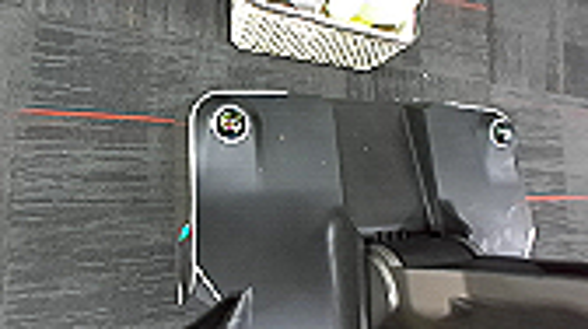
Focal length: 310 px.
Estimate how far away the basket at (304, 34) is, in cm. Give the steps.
Actual span ≈ 39.6 cm
Endpoints: (233, 28), (411, 44)
Span in the image = √((411 - 233)² + (44 - 28)²) = 179 px
Distance from the camera = focal length × actual span / span in the image = 310 × 39.6 / 179 = 68.6 cm
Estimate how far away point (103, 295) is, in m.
0.619
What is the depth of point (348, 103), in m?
0.588
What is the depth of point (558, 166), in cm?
112.1
